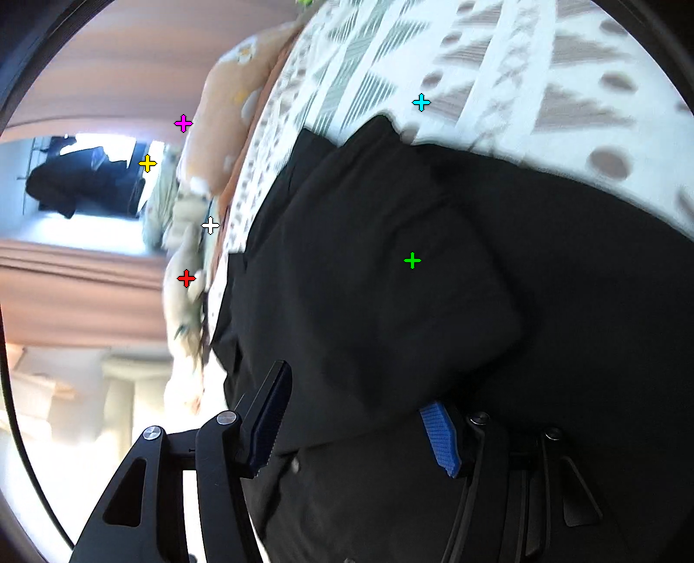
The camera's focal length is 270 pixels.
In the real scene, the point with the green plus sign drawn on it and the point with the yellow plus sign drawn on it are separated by 2446 mm, point to point.
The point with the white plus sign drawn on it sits 1001 mm from the camera.
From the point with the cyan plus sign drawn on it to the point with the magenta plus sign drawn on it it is 1379 mm.
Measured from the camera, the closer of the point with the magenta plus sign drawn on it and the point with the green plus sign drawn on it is the point with the green plus sign drawn on it.
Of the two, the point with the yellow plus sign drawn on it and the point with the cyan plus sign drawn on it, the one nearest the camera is the point with the cyan plus sign drawn on it.
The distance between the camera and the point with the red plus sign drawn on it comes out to 1000 mm.
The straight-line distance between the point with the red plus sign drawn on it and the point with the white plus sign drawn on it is 249 mm.
